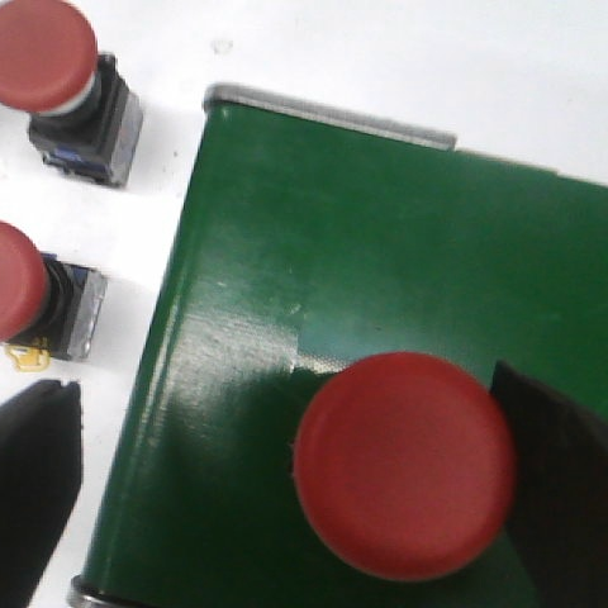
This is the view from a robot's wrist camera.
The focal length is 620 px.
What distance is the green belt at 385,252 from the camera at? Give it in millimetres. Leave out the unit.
189

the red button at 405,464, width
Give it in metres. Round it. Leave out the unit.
0.04

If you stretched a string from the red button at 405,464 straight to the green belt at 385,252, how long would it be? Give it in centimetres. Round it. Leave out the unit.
10

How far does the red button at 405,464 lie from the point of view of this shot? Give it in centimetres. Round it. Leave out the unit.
10

